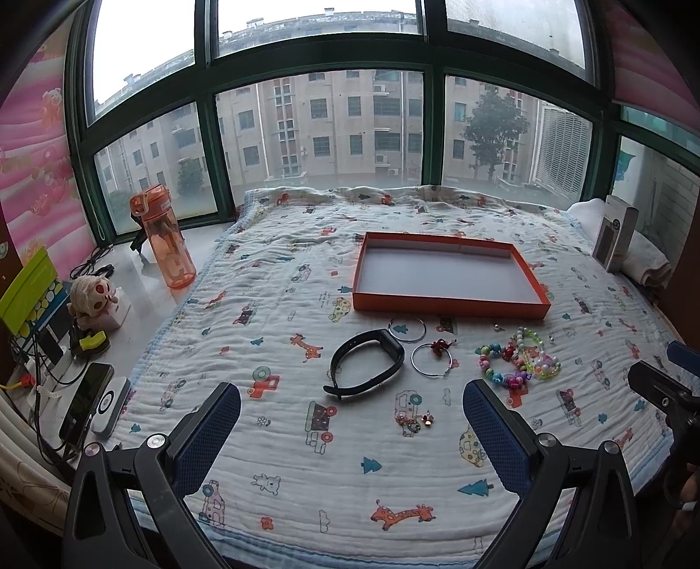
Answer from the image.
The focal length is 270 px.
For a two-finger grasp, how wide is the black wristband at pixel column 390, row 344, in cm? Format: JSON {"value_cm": 8.7}
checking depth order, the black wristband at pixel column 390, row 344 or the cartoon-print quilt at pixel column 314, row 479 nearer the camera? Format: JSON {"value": "cartoon-print quilt"}
